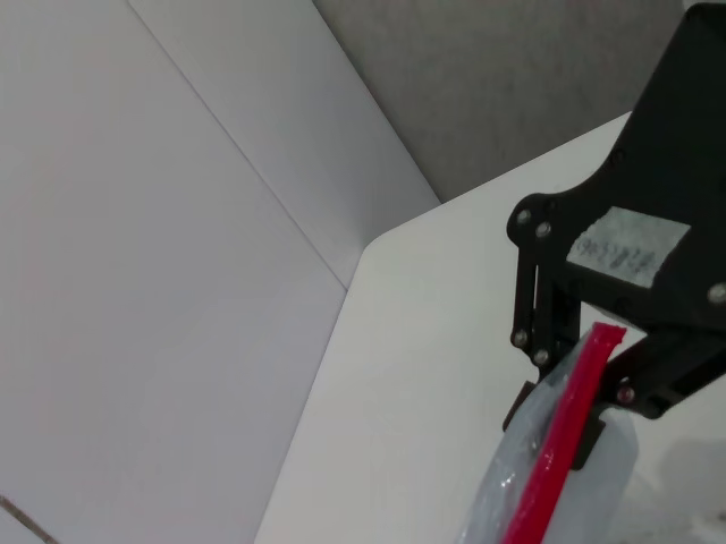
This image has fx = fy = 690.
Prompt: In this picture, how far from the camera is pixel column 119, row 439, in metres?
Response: 0.44

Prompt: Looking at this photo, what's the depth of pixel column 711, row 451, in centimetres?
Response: 31

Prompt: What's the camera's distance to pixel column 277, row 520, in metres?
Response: 0.47

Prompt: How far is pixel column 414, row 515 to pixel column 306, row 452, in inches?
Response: 6

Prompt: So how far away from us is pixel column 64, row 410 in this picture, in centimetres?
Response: 41

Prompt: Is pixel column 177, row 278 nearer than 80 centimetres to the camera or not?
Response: yes

